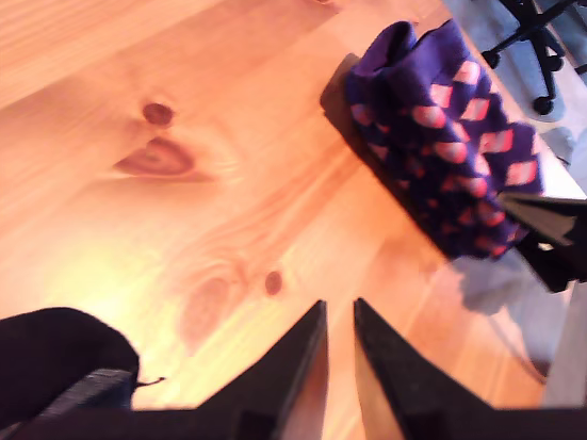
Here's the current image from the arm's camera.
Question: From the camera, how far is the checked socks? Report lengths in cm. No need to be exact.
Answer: 30 cm

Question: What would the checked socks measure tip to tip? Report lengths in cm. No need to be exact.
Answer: 17 cm

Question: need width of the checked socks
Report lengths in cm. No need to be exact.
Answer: 9 cm

